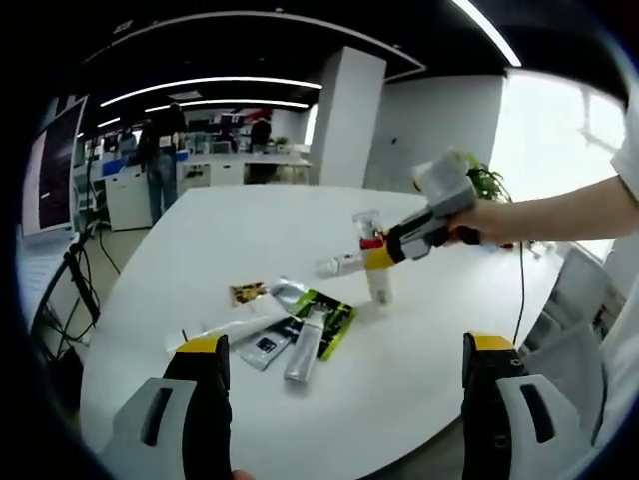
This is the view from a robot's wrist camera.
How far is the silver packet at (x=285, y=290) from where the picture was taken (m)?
The silver packet at (x=285, y=290) sits about 0.358 m away.
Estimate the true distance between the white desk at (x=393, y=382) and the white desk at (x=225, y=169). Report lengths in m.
It comes to 2.351 m.
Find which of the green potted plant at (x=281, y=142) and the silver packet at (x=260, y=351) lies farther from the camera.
It would be the green potted plant.
